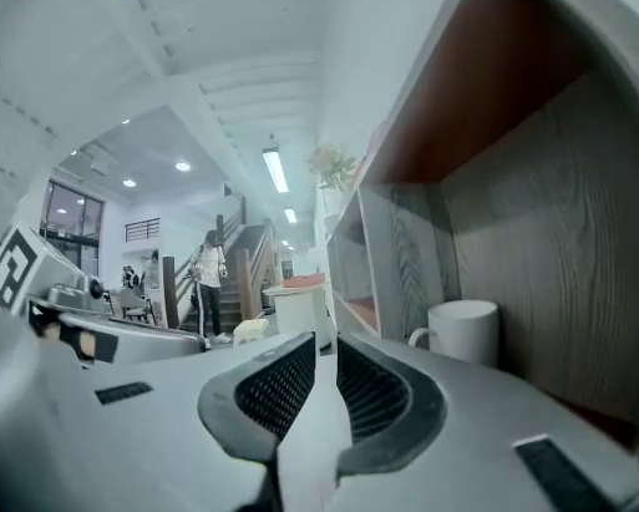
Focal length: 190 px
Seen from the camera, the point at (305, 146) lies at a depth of 2.49 m.
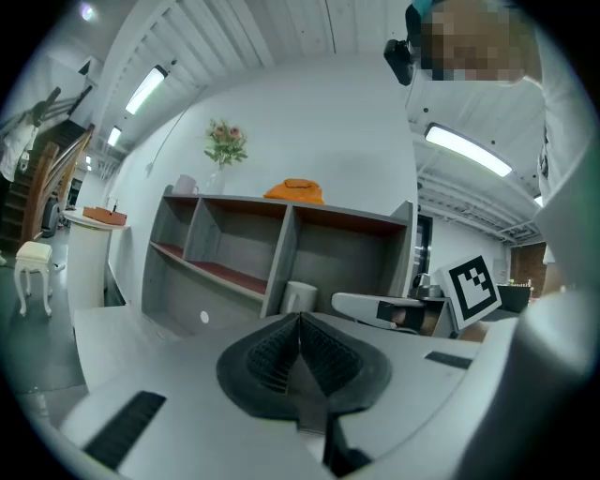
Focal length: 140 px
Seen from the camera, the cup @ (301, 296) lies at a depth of 0.32 m.
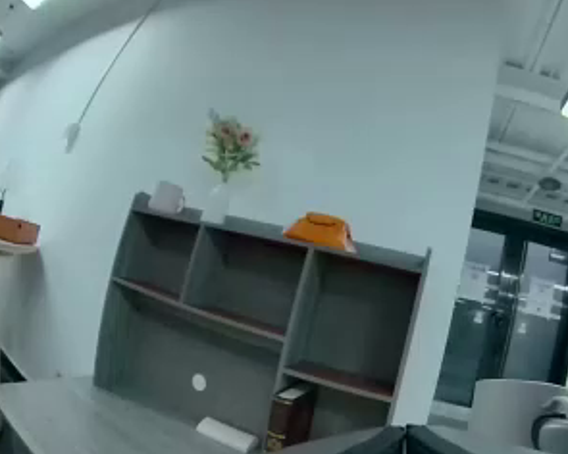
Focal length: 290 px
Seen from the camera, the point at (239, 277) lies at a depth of 0.87 m.
